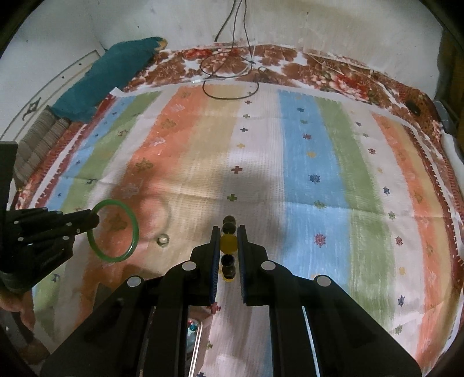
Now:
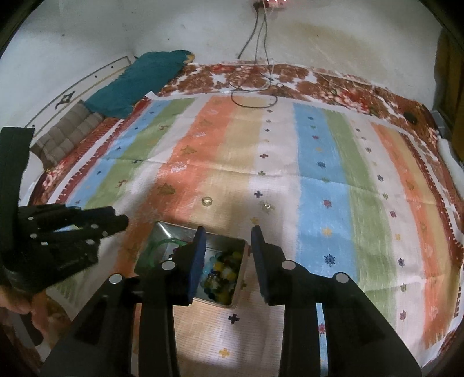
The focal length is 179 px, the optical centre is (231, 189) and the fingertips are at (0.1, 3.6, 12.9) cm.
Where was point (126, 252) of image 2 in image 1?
[86, 300]
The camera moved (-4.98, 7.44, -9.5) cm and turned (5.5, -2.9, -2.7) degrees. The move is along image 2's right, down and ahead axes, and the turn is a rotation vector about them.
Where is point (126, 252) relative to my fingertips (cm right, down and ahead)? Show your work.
In image 1: (86, 300)
Lens distortion: too large to triangulate
Depth ≈ 26.8 cm
Right of the camera ≈ -19.0 cm
Down from the camera ≈ 11.4 cm
Offset = (right, down, depth) - fingertips = (-19.0, 11.4, 26.8) - (0.1, 3.6, 12.9) = (-19.1, 7.8, 13.9) cm
Would the fingertips close on that exact spot? no
